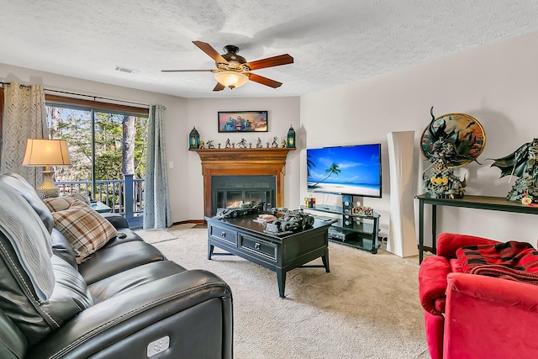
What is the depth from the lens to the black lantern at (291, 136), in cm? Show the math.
Edge pixels: (291, 125), (291, 148)
True size parallel to the image plane ≈ 40.4 cm
Apparent size = 148 − 125 = 23 px
Focal length ≈ 260 px
Depth = focal length × true size ÷ apparent size = 260 × 40.4 ÷ 23 = 456.7 cm
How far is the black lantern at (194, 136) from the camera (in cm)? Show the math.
Edge pixels: (194, 126), (194, 148)
True size parallel to the image plane ≈ 40.7 cm
Apparent size = 148 − 126 = 22 px
Depth = focal length × true size ÷ apparent size = 260 × 40.7 ÷ 22 = 481.0 cm
